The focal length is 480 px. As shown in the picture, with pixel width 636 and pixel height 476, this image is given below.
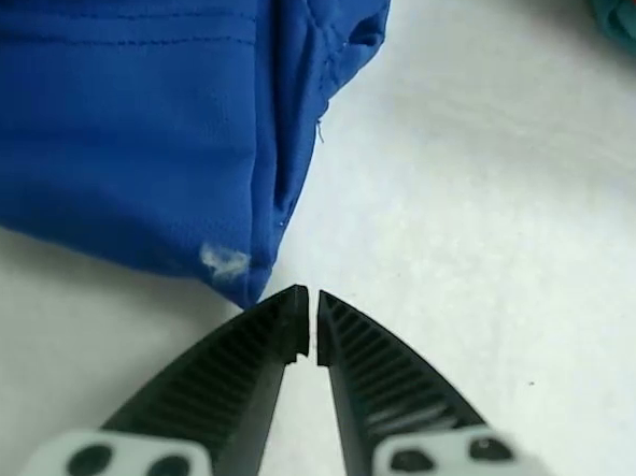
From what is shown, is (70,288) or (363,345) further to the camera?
(70,288)

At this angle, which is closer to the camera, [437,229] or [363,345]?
[363,345]

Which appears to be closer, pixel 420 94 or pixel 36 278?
pixel 36 278

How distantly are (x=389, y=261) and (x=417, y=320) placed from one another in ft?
0.065

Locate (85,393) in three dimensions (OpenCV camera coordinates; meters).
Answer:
(-0.060, 0.040, 0.129)

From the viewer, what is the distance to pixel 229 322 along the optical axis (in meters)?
0.115

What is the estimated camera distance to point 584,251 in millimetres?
159

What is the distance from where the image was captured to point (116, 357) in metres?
0.131

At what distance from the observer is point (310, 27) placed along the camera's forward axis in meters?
0.129

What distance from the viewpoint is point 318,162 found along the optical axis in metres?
0.148

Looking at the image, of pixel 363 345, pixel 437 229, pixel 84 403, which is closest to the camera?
pixel 363 345

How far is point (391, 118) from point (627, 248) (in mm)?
92

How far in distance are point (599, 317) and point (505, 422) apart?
0.157ft

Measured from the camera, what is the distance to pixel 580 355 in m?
0.154

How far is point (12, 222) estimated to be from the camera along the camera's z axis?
124 mm

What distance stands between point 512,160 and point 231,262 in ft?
0.324

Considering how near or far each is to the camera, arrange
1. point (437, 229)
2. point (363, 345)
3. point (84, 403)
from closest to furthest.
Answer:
1. point (363, 345)
2. point (84, 403)
3. point (437, 229)

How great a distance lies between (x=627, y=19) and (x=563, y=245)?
3.09 inches

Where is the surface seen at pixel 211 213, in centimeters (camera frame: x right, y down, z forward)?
(-2.6, -0.6, 12.2)

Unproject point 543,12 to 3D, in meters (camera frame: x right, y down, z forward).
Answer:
(0.080, -0.080, 0.170)

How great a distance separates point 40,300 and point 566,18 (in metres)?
0.192

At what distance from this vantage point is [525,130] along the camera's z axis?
162 millimetres

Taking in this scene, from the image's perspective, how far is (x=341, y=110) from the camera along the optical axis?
15.2cm
